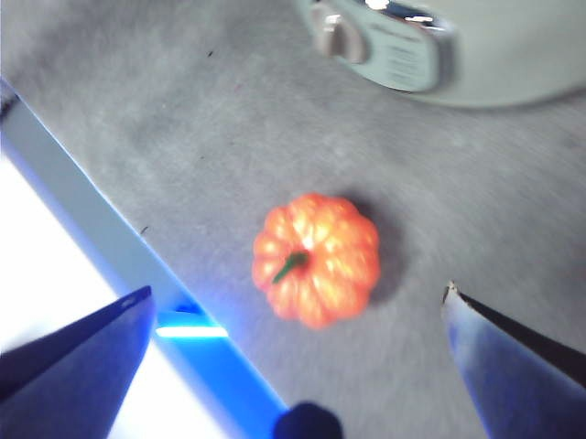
Tell me how far the end effector's fingertips are from the pumpkin.
A) 295 mm
B) 186 mm
C) 117 mm
D) 469 mm
C)
